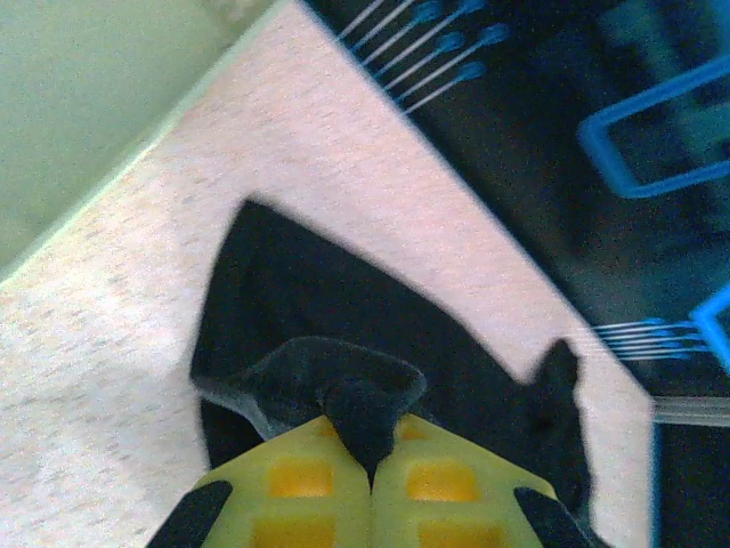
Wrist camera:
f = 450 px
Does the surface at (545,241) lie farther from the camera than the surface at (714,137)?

Yes.

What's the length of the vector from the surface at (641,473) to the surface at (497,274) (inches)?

19.4

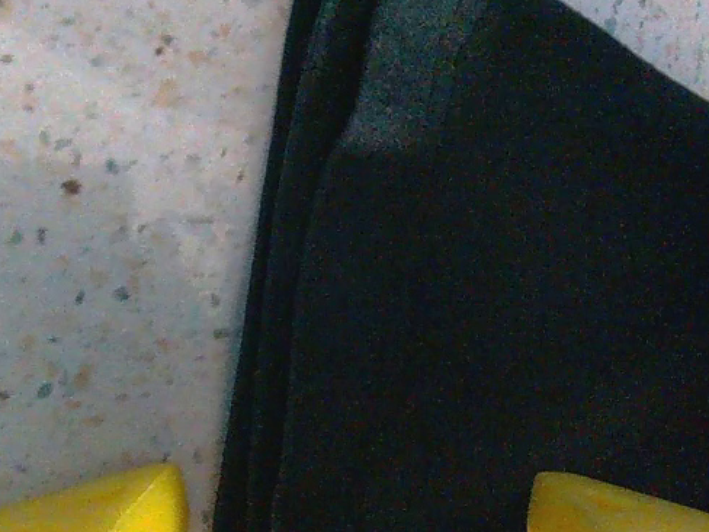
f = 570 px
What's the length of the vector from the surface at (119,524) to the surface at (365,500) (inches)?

1.8

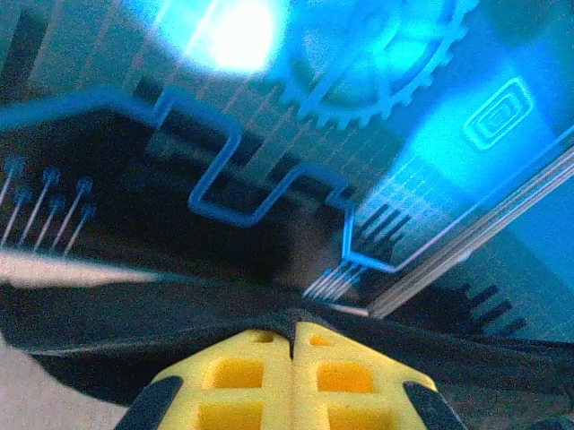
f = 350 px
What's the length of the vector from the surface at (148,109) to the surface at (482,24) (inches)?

17.7

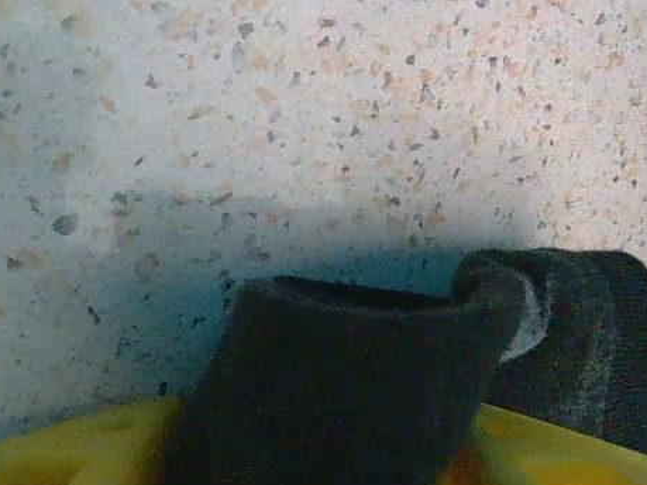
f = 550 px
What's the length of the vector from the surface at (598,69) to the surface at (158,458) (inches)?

5.0

